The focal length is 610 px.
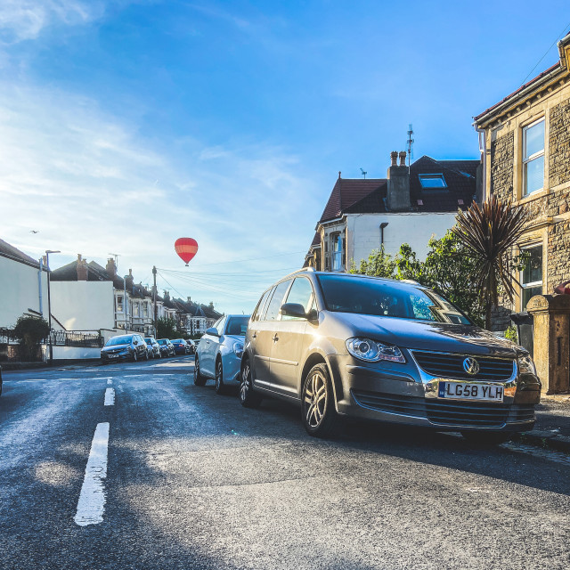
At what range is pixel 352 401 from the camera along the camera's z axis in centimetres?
535

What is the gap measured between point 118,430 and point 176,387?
234 inches

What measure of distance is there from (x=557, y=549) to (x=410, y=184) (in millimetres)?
34347

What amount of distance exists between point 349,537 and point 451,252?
960 centimetres

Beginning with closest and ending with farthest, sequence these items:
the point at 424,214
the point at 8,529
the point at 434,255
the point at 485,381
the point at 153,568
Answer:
1. the point at 153,568
2. the point at 8,529
3. the point at 485,381
4. the point at 434,255
5. the point at 424,214

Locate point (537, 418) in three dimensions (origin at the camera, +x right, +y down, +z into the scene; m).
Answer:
(3.13, 1.65, 7.50)

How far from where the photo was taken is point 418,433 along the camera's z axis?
6562 mm

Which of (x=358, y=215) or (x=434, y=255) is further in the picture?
(x=358, y=215)

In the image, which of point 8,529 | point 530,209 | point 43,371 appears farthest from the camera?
point 43,371

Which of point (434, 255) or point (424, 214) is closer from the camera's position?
point (434, 255)

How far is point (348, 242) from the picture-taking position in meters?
35.7

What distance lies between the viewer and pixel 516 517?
11.6ft

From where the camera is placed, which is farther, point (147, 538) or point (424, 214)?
point (424, 214)

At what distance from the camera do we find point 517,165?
1641 cm

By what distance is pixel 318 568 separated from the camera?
2689 millimetres

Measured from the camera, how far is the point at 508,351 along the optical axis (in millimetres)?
5613

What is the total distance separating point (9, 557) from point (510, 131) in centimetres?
1688

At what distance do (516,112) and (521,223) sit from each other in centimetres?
691

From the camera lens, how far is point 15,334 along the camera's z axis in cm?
3478

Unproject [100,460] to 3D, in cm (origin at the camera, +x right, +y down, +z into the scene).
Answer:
(-152, 144, 498)

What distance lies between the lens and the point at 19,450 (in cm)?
555

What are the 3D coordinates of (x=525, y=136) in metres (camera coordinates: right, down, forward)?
(6.56, -4.06, 16.56)

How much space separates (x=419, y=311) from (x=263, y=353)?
6.92 ft
